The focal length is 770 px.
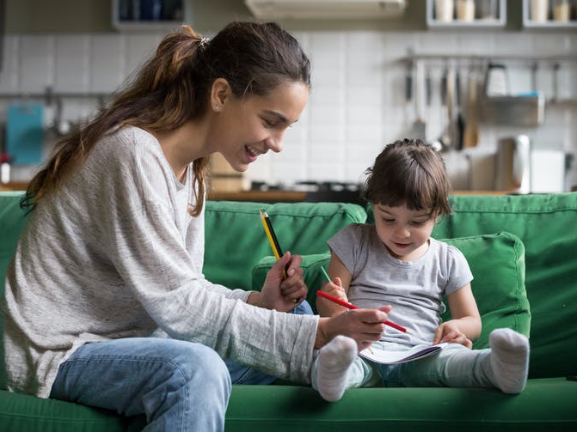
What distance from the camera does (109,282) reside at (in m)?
1.48

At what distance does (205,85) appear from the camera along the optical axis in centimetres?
156

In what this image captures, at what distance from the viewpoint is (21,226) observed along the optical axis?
2.14 m

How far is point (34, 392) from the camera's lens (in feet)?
4.67

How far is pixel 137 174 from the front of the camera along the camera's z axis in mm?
1401

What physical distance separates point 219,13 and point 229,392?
13.0 ft

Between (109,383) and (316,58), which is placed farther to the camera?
(316,58)

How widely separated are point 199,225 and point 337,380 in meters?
0.57

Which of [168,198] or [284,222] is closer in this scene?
[168,198]

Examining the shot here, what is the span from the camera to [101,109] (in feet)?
5.25

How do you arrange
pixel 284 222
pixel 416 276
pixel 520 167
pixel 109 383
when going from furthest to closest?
pixel 520 167 → pixel 284 222 → pixel 416 276 → pixel 109 383

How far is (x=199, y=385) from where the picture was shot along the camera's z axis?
1.27m

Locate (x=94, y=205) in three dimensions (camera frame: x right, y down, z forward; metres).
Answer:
(-0.36, -0.02, 1.45)

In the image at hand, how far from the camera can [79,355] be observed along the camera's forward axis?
1.40 metres

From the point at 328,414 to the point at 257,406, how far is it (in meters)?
0.13

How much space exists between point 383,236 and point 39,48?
397 cm

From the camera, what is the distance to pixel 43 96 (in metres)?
5.05

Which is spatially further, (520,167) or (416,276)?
(520,167)

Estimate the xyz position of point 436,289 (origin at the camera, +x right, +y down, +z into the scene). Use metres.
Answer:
(0.34, 0.17, 1.76)

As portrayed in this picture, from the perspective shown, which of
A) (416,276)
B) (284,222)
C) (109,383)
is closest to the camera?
(109,383)

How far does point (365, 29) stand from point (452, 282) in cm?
334

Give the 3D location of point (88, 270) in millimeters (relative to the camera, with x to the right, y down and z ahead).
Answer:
(-381, 105, 1466)

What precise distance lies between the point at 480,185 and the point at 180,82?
11.1 feet
